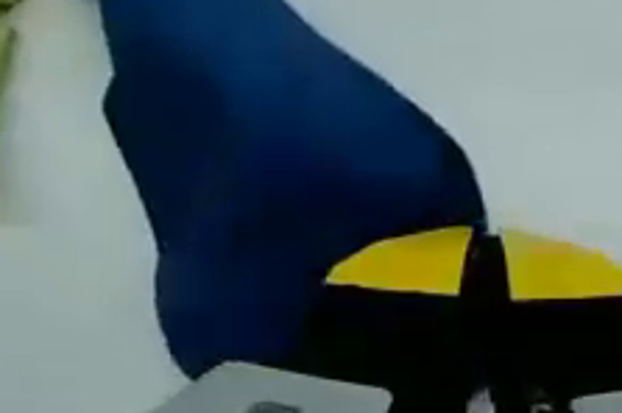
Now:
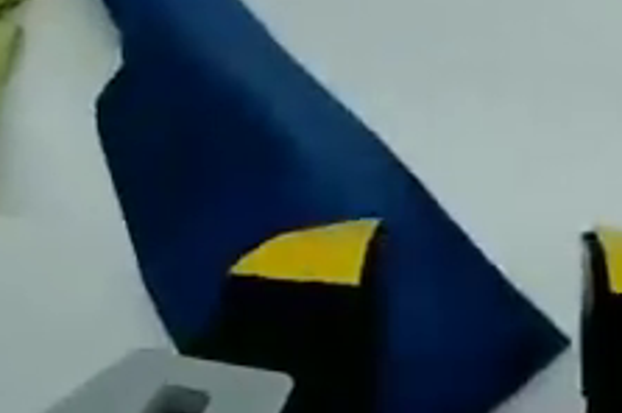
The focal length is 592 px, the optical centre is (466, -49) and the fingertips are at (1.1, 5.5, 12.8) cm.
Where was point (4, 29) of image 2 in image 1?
out of view
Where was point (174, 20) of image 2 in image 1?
[170, 9]
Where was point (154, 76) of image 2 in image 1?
[154, 67]
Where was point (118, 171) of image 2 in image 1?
[136, 167]
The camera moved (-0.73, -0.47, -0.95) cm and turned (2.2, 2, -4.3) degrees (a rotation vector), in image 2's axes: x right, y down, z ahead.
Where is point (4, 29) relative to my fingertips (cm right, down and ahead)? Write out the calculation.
In image 1: out of view, so can't triangulate
Estimated depth ~ 17.2 cm
Right of the camera ~ -17.5 cm
Down from the camera ~ 2.9 cm
Offset = (right, down, depth) - fingertips = (-17.5, 2.9, 17.2) - (1.1, 5.5, 12.8) = (-18.6, -2.6, 4.4) cm
Would closing now pinch that exact spot? no
